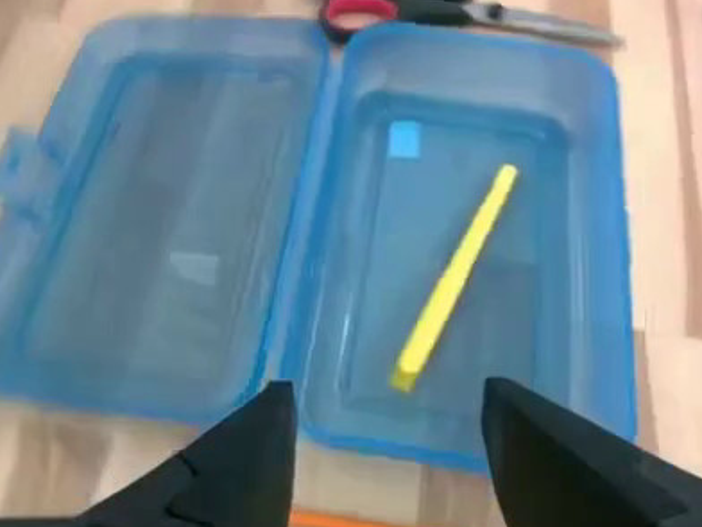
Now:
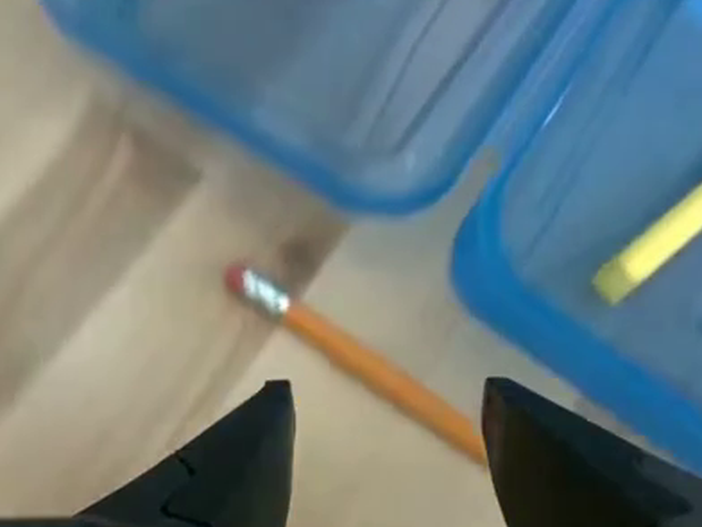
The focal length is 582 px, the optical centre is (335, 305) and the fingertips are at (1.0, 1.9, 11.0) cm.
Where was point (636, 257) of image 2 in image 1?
[408, 355]
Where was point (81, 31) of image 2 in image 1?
out of view
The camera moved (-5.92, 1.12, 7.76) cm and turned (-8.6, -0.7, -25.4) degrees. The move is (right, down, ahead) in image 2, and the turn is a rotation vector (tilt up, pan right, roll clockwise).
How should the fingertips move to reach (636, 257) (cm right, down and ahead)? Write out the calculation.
In image 1: (408, 355)
Lens distortion: small
Without the rotation = (408, 355) rotated by (8.6, 0.7, 25.4) degrees = (405, 298)
Parallax in x = 405 - 636 = -231 px
Pixels from centre = 405 - 335 = 70 px
Depth = (focal length × move right - pixels from centre × move ahead) / parallax = (582 × (-5.92) - 70 × 7.76) / (-231) = (-3445.44 - 543.2) / (-231) = -3988.64 / (-231) = 17.3 cm
Right of the camera = (x - centre x) × depth / focal length = (636 - 335) × 17.3 / 582 = 8.9 cm
Down from the camera = (y - centre y) × depth / focal length = (257 - 305) × 17.3 / 582 = -1.4 cm
From the fingertips = (right, down, depth) - fingertips = (8.9, -1.4, 17.3) - (1.0, 1.9, 11.0) = (7.9, -3.3, 6.3) cm
Would the fingertips close on that exact spot? no
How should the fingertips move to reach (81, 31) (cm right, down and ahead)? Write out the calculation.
In image 1: out of view, so can't triangulate
Estimated depth ≈ 17.1 cm
Right of the camera = (x - centre x) × depth / focal length = (81 - 335) × 17.1 / 582 = -7.5 cm
Down from the camera = (y - centre y) × depth / focal length = (31 - 305) × 17.1 / 582 = -8.1 cm
From the fingertips = (right, down, depth) - fingertips = (-7.5, -8.1, 17.1) - (1.0, 1.9, 11.0) = (-8.5, -10.0, 6.1) cm
Would the fingertips close on that exact spot? no
